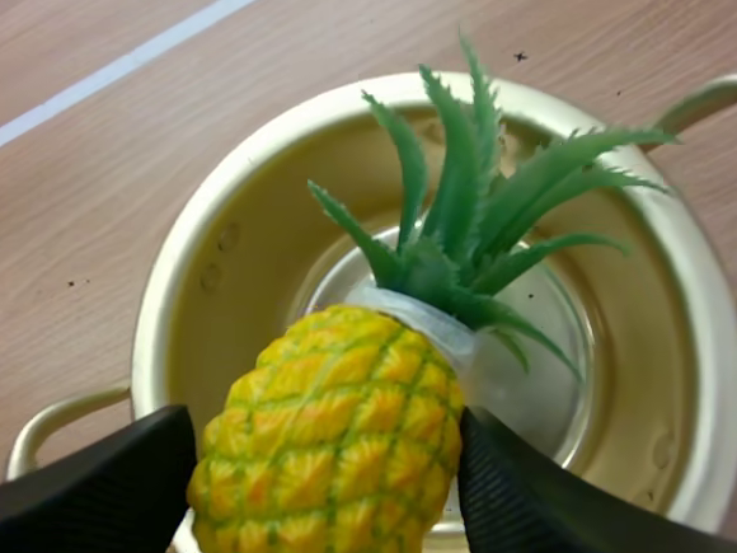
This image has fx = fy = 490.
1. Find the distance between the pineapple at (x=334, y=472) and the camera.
Roughly 8.3 centimeters.
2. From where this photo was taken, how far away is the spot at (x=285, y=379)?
Roughly 9.3 centimeters.
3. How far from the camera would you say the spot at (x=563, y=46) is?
Roughly 20.9 centimeters.
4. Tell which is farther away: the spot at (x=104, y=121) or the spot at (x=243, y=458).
The spot at (x=104, y=121).
